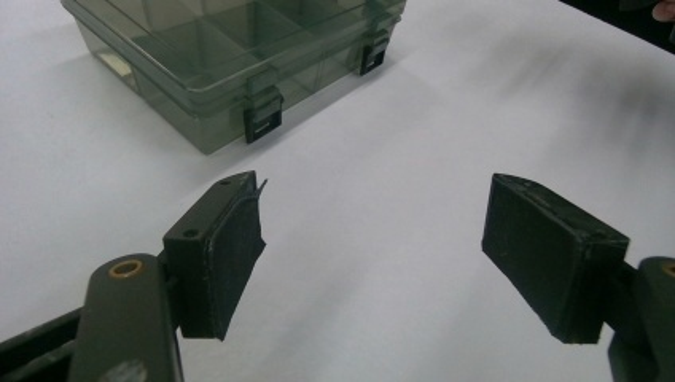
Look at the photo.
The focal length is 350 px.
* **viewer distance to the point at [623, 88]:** 358 millimeters
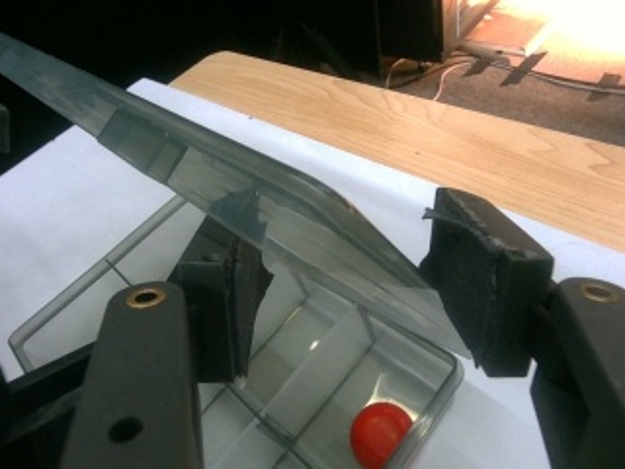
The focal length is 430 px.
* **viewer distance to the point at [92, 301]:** 251 millimeters
